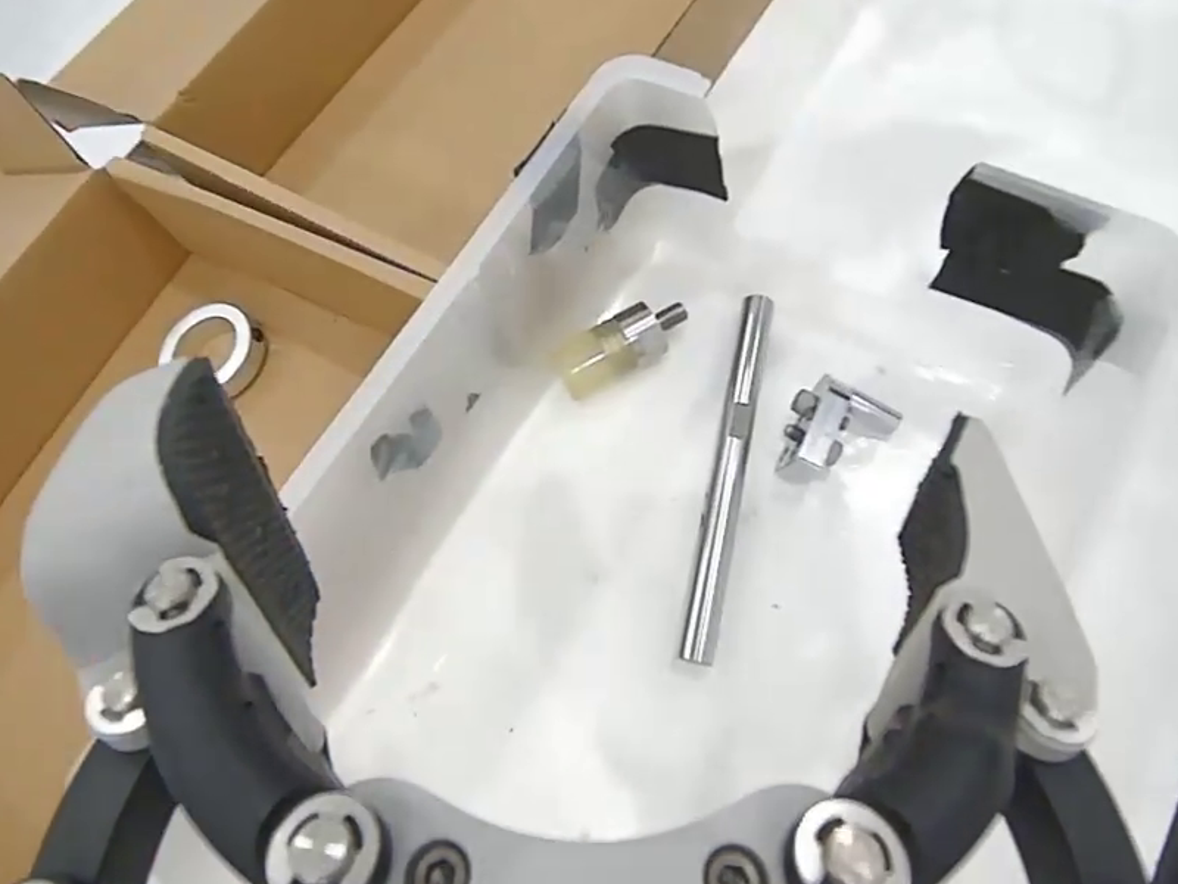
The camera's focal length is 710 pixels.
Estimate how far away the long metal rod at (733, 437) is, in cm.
28.4
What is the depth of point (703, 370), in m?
0.304
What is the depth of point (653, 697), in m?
0.255
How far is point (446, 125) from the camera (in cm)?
38.9
